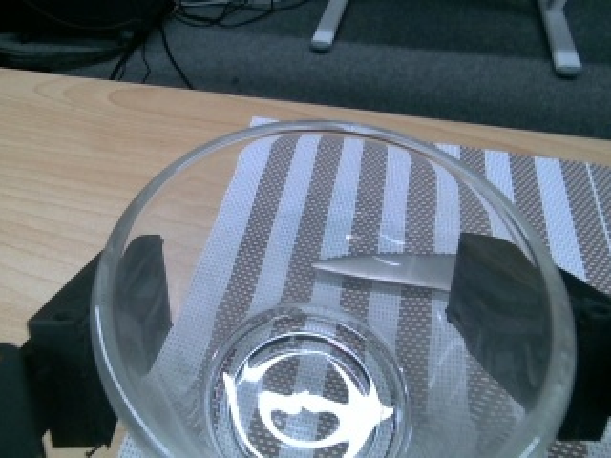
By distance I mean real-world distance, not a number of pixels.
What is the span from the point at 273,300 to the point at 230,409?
0.118 feet

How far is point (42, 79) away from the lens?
0.781 ft

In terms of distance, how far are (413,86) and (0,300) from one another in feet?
4.387

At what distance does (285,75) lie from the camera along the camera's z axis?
1.345m

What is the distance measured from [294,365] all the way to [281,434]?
0.022m

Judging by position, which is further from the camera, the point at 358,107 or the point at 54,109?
the point at 358,107

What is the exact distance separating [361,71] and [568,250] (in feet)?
4.259

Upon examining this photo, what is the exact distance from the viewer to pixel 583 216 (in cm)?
18.5

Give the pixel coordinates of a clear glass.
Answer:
(329, 306)

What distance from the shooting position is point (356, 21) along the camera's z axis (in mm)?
1544

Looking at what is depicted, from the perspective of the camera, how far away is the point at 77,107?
0.732 ft

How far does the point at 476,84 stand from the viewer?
4.355ft

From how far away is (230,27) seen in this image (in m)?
1.506

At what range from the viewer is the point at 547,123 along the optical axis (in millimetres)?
1230

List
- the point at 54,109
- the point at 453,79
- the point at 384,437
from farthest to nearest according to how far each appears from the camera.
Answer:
the point at 453,79
the point at 54,109
the point at 384,437

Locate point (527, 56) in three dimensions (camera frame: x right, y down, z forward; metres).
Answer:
(0.732, -0.572, 1.422)

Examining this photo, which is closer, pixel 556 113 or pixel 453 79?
pixel 556 113

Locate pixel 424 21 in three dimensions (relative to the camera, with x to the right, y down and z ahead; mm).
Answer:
(434, -759, 1549)

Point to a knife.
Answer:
(396, 270)
